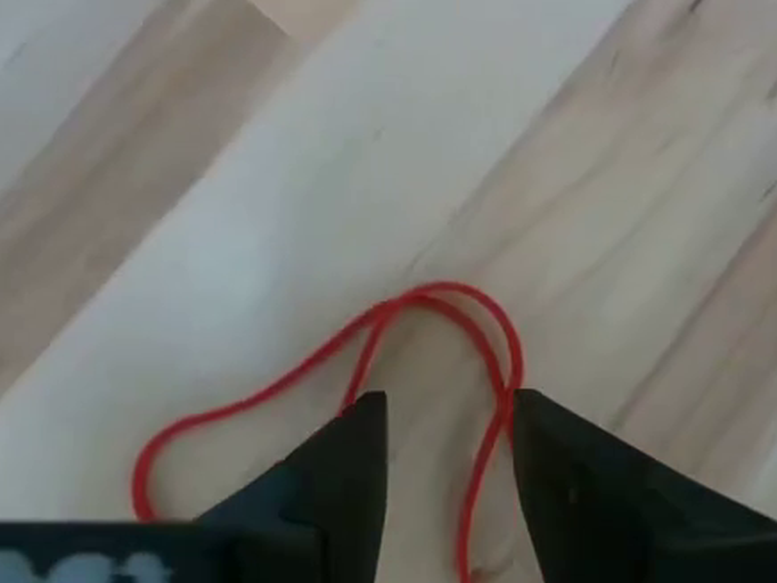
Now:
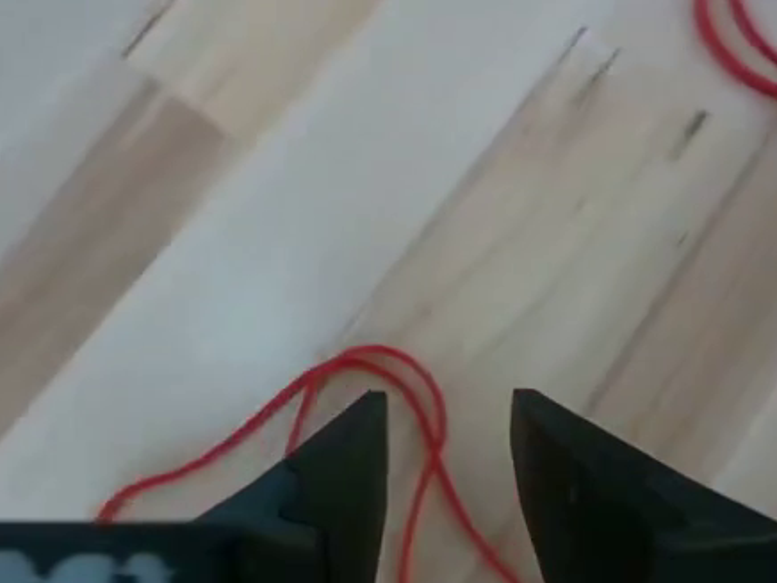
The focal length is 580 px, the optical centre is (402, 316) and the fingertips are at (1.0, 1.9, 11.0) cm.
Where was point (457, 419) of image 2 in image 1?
[534, 364]
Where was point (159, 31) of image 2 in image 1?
out of view
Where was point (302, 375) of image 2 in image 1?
[366, 311]
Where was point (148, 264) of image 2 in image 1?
[194, 180]
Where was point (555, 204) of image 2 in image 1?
[644, 139]
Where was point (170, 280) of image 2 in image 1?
[219, 199]
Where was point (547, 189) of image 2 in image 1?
[637, 123]
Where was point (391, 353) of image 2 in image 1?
[464, 291]
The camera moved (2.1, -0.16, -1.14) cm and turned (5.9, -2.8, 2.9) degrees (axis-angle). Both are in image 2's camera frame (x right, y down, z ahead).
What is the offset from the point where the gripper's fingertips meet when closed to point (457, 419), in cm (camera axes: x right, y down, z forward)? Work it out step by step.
In image 1: (534, 364)
Lens distortion: small
Without the rotation = (534, 364) rotated by (-5.9, 2.8, -2.9) degrees = (570, 418)
Shift in x = 570 − 457 = 113 px
Pixels from centre = 570 − 402 = 168 px
Depth = (focal length × move right − pixels from centre × move ahead) ÷ shift = (580 × 2.1 − 168 × (-1.14)) ÷ 113 = (1218 − (-191.52)) ÷ 113 = 1409.52 ÷ 113 = 12.5 cm
Right of the camera = (x − centre x) × depth ÷ focal length = (457 − 402) × 12.5 ÷ 580 = 1.2 cm
Down from the camera = (y − centre y) × depth ÷ focal length = (419 − 316) × 12.5 ÷ 580 = 2.2 cm
From the fingertips = (right, down, depth) − fingertips = (1.2, 2.2, 12.5) − (1.0, 1.9, 11.0) = (0.2, 0.3, 1.5) cm
Between the fingers? maybe
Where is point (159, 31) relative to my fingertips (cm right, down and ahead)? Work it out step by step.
In image 1: out of view, so can't triangulate
Depth ≈ 13.8 cm
Right of the camera ≈ -5.9 cm
Down from the camera ≈ -6.9 cm
From the fingertips = (right, down, depth) − fingertips = (-5.9, -6.9, 13.8) − (1.0, 1.9, 11.0) = (-6.9, -8.8, 2.8) cm
Between the fingers? no
